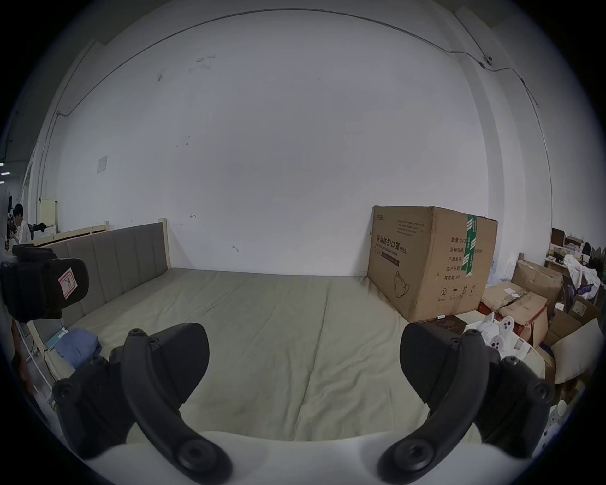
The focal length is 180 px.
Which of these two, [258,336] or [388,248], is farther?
[388,248]

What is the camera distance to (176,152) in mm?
1014

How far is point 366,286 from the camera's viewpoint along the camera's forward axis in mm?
1024

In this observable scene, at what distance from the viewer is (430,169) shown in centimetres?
107.9

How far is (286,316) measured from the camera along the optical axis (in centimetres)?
69.5

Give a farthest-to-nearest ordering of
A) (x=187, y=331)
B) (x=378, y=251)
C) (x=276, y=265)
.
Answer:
1. (x=276, y=265)
2. (x=378, y=251)
3. (x=187, y=331)

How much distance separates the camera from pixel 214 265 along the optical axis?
1181 mm

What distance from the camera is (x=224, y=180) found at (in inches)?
42.40

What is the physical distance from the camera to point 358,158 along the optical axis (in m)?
1.074

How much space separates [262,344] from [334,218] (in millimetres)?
867

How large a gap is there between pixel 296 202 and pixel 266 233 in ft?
0.911

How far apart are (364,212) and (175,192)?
4.463 feet

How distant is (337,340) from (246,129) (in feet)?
4.237

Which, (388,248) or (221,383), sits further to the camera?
(388,248)

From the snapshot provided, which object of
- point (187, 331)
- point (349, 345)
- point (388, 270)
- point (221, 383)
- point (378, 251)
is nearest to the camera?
point (187, 331)

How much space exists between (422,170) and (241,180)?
4.295ft

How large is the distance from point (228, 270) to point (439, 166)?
1.817 meters

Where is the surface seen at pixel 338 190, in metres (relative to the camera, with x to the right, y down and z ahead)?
(0.232, -0.337, 1.117)

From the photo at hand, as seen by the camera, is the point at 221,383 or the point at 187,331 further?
the point at 221,383

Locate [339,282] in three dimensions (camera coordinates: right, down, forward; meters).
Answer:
(0.226, 0.244, 1.079)

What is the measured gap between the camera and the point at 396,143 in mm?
1047

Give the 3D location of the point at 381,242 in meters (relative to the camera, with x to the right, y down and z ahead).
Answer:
(0.475, -0.003, 1.017)

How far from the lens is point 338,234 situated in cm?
117.0
